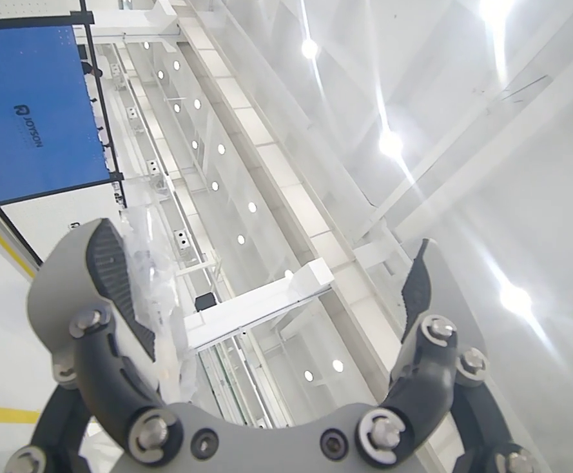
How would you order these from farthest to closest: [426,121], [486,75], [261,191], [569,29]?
[261,191] > [426,121] > [486,75] > [569,29]

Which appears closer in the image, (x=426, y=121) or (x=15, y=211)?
(x=15, y=211)

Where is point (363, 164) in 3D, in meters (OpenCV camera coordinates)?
(2.120, -1.965, 8.490)

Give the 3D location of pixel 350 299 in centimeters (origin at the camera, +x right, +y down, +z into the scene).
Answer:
(165.6, 163.5, 812.2)

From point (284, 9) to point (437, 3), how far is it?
4647 millimetres

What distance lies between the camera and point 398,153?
765.7 cm

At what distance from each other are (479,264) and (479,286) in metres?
0.496

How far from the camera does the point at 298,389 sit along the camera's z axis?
36.749 feet

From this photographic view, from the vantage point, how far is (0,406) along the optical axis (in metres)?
1.750

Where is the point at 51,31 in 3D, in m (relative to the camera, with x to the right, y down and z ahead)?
(-1.374, -1.196, 1.621)

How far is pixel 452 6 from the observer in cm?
581.9

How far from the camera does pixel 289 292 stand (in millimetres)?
8528

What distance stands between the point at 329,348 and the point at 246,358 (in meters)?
3.273

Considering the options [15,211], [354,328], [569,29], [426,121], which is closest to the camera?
[15,211]

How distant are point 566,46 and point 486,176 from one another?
8.088ft

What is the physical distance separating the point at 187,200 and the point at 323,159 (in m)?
5.779

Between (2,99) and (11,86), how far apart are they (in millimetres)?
115

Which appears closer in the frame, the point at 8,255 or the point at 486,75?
the point at 8,255

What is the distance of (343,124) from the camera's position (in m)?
8.579

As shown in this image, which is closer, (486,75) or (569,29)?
(569,29)

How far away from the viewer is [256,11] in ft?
31.407

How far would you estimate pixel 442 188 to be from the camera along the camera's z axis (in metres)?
6.883

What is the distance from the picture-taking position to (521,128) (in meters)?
5.481
